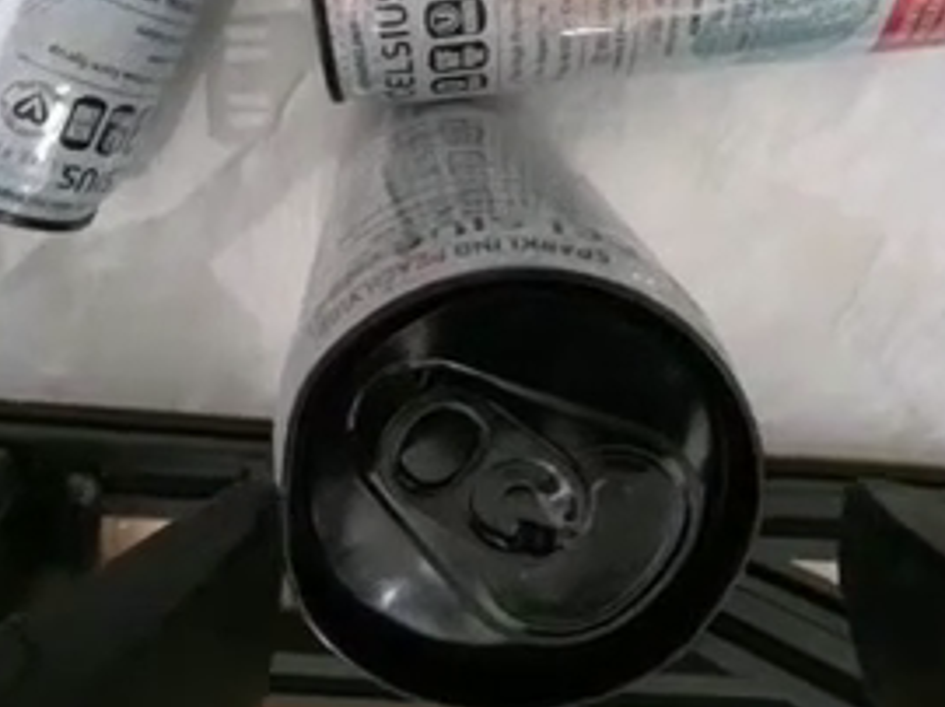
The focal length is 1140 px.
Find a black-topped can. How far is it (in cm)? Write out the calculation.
Location: (519, 463)
Endpoints: (285, 407), (747, 407)
Span in the image = 747 - 285 = 462 px
Real span ≈ 5.1 cm
Distance from the camera = focal length · real span / span in the image = 1140 · 5.1 / 462 = 12.6 cm
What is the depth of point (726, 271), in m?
0.281
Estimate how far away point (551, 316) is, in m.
0.125
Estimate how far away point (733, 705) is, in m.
0.308
